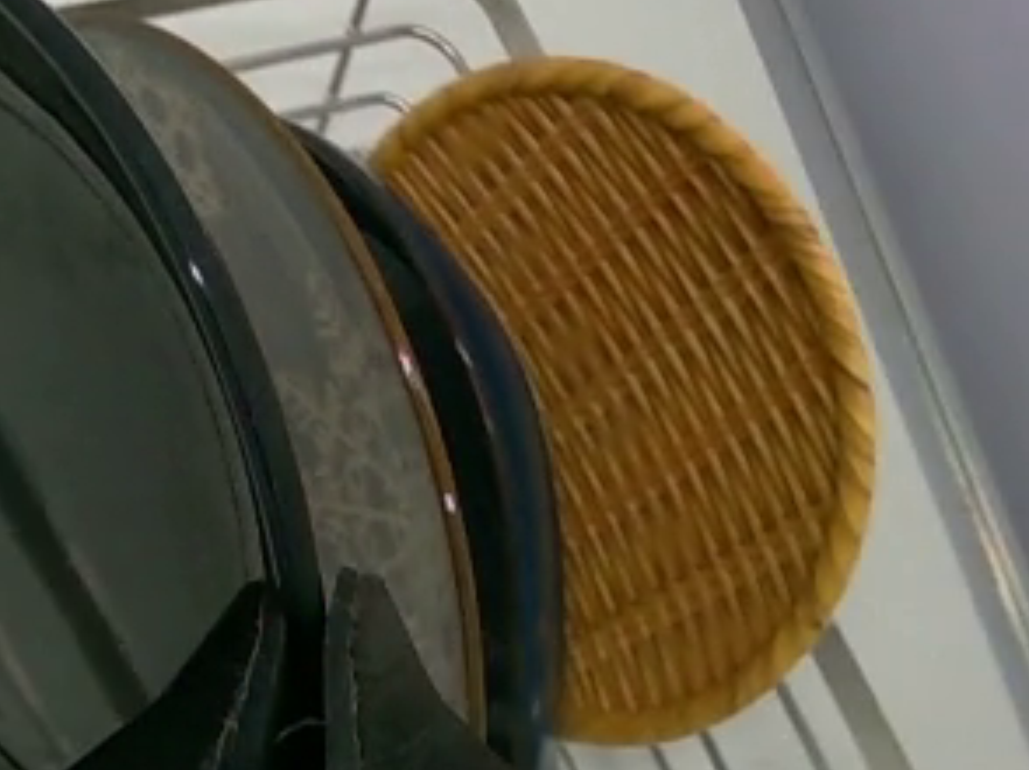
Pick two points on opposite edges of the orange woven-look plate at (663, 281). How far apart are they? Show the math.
Physical size ≈ 15.8 cm
Opposite edges: (561, 60), (762, 694)
Apparent size = √((762 - 561)² + (694 - 60)²) = 665 px
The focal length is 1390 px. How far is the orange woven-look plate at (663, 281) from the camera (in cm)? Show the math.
Depth = focal length × physical size / apparent size = 1390 × 15.8 / 665 = 33.0 cm
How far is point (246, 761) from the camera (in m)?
0.096
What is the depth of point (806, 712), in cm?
46.8
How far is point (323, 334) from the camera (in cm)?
19.0
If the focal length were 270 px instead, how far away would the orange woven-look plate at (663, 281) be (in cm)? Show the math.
Depth = focal length × physical size / apparent size = 270 × 15.8 / 665 = 6.4 cm
